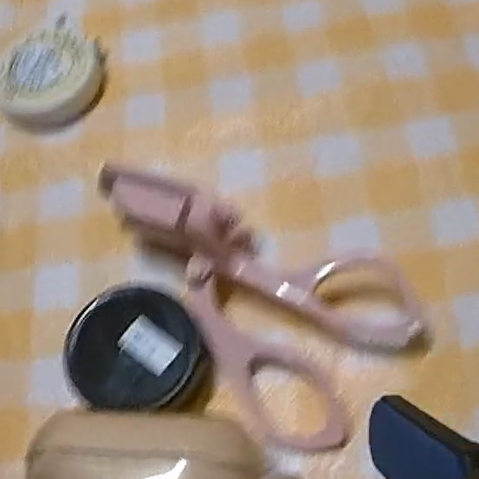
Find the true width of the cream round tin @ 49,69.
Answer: 5.4 centimeters
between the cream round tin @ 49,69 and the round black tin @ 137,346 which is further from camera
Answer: the cream round tin
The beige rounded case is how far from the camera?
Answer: 16.3 centimeters
